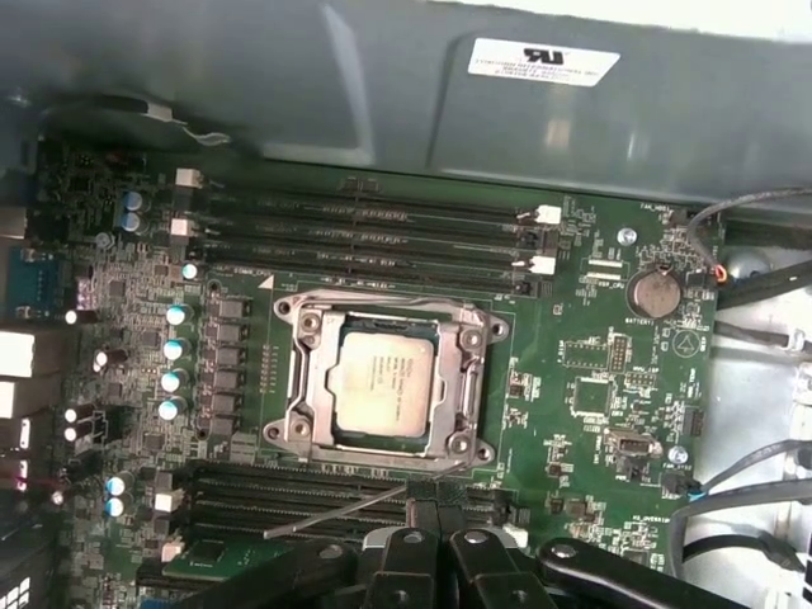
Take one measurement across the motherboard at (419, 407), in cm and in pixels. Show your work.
Real size ≈ 28.8 cm
Edge pixels: (65, 374), (699, 434)
Size in pixels = sqrt((699 - 65)^2 + (434 - 374)^2) = 637 px
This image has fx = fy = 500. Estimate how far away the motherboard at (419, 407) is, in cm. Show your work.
Distance from the camera = focal length * real size / size in pixels = 500 * 28.8 / 637 = 22.6 cm
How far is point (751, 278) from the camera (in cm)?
23.6
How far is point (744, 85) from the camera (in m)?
0.111
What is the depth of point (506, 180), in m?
0.219
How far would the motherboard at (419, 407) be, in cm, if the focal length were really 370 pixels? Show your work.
Distance from the camera = focal length * real size / size in pixels = 370 * 28.8 / 637 = 16.7 cm
